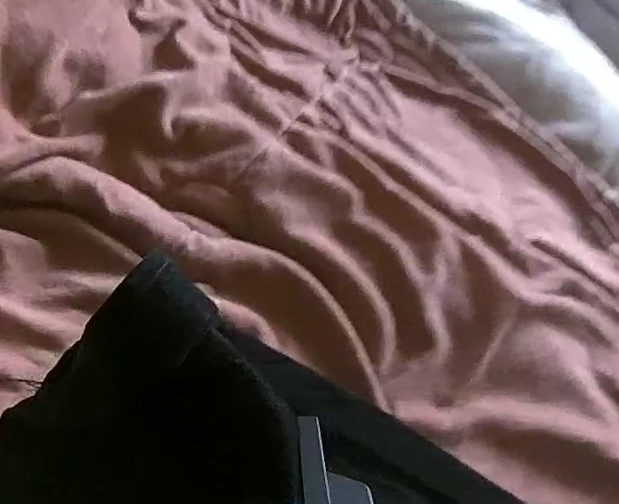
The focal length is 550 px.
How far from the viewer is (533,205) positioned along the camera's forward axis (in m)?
0.531

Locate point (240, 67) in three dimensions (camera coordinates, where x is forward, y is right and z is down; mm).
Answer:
(420, -53, -148)

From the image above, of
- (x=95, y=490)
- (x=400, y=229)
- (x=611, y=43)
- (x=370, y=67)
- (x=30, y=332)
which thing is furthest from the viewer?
(x=611, y=43)

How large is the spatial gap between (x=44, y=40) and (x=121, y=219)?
119 millimetres

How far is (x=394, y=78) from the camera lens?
1.805 ft

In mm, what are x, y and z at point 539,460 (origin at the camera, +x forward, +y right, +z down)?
(319, 152, 133)

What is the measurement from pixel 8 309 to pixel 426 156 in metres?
0.371

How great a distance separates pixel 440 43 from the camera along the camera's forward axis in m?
0.601

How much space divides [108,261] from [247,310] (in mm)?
78

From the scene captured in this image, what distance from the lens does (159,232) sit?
0.940 feet

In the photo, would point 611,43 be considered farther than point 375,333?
Yes

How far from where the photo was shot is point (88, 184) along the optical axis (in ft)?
0.896

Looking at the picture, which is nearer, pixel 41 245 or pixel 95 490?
pixel 95 490

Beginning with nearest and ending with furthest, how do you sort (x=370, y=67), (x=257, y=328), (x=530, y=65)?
(x=257, y=328)
(x=370, y=67)
(x=530, y=65)

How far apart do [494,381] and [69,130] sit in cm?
30.5

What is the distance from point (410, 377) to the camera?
1.028 ft

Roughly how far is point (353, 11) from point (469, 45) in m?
0.159

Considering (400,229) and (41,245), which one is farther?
(400,229)

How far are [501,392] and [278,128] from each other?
0.233 metres

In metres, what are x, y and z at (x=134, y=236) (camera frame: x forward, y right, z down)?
(0.281, -0.093, -0.009)

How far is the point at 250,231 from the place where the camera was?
32.2 cm

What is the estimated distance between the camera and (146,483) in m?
0.117

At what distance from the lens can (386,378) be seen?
0.307 metres
